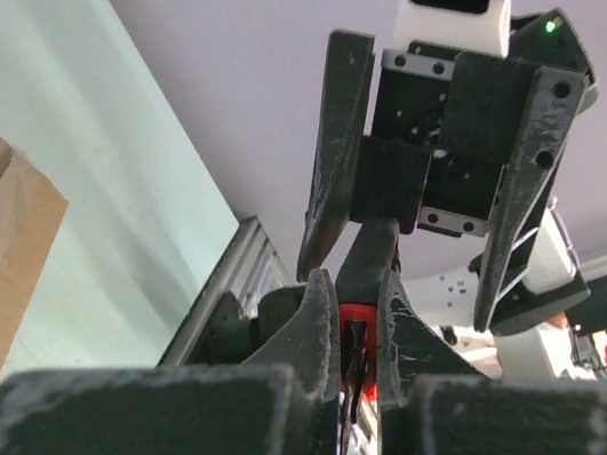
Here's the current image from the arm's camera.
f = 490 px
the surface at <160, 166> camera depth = 68 centimeters
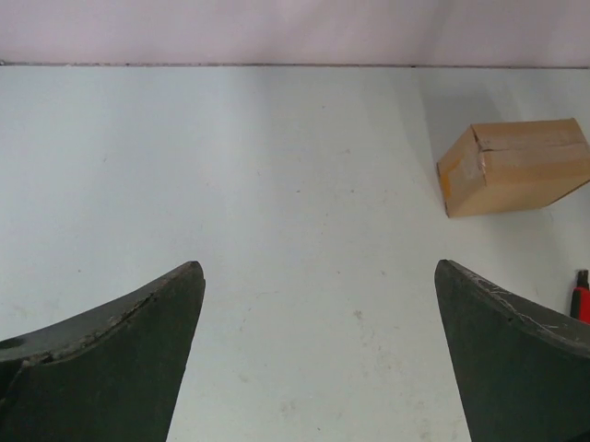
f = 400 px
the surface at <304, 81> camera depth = 69 centimeters
